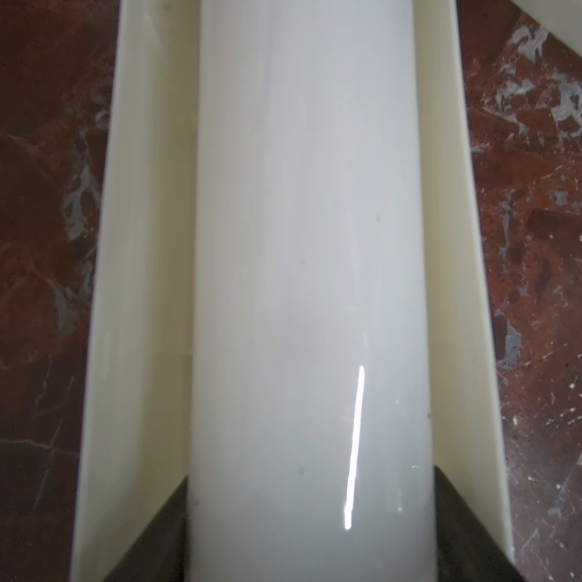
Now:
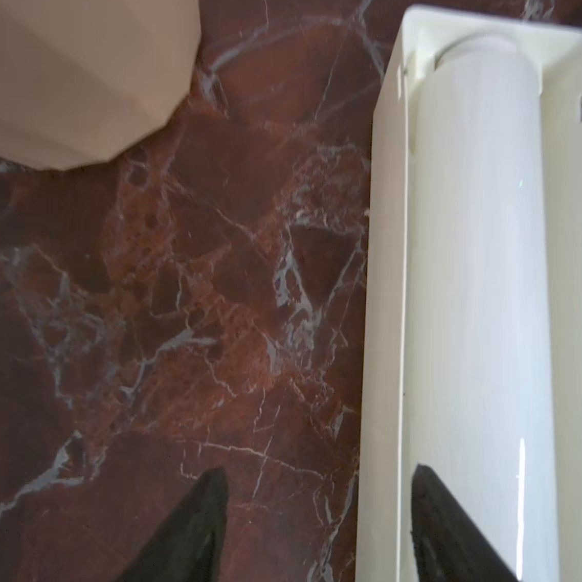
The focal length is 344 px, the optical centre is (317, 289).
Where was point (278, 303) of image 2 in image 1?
[70, 236]
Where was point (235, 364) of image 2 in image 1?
[6, 324]
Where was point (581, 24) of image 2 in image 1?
out of view
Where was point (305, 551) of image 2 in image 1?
hidden
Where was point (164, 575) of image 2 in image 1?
on the gripper
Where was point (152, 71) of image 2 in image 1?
out of view
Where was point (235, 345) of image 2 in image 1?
[7, 298]
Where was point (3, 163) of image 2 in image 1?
out of view
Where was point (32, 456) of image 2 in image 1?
out of view
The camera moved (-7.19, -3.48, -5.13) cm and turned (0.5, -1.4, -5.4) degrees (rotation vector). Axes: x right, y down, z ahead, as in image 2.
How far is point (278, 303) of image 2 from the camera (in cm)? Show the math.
Match in image 1: (70, 236)
Lens distortion: small
Without the rotation = (70, 236) rotated by (-0.5, 1.4, 5.4) degrees = (89, 218)
Parallax in x = 89 - 278 = -189 px
Pixels from centre = 89 - 317 = -228 px
Depth = (focal length × move right - pixels from centre × move ahead) / parallax = (344 × (-7.19) - (-228) × (-5.13)) / (-189) = (-2473.36 - 1169.64) / (-189) = -3643 / (-189) = 19.3 cm
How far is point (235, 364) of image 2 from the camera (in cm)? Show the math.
Match in image 1: (6, 324)
Lens distortion: small
Without the rotation = (6, 324) rotated by (-0.5, 1.4, 5.4) degrees = (19, 298)
Parallax in x = 19 - 235 = -216 px
Pixels from centre = 19 - 317 = -298 px
Depth = (focal length × move right - pixels from centre × move ahead) / parallax = (344 × (-7.19) - (-298) × (-5.13)) / (-216) = (-2473.36 - 1528.74) / (-216) = -4002.1 / (-216) = 18.5 cm
